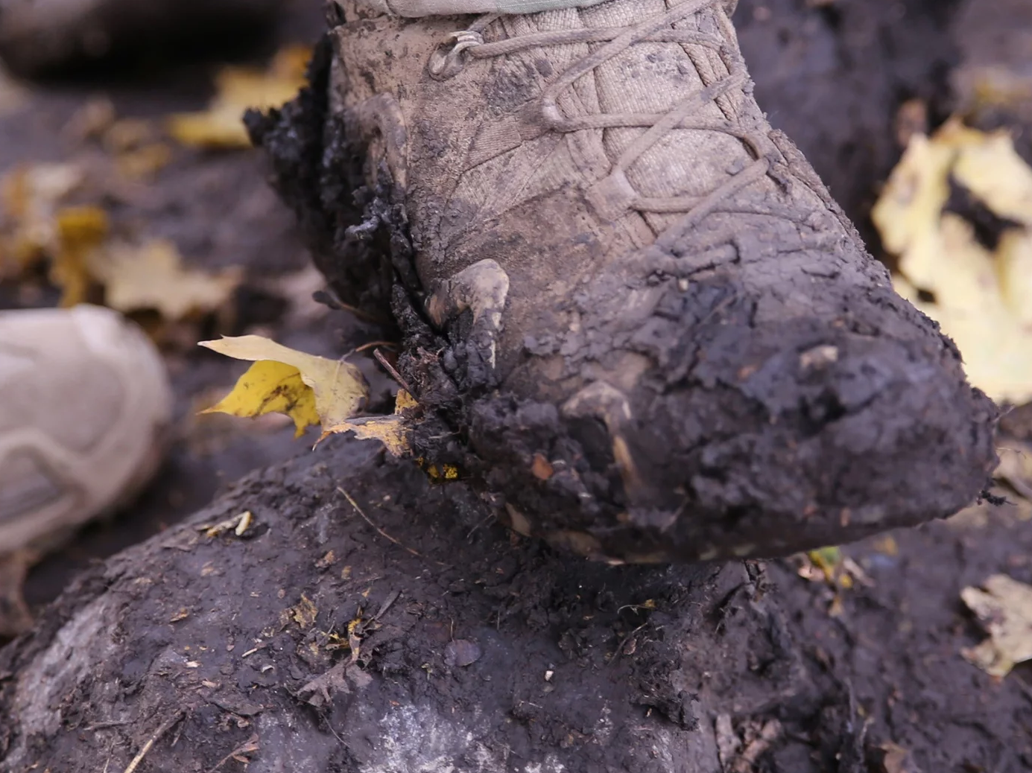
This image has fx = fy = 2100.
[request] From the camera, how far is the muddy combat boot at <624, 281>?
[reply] 65.1 centimeters
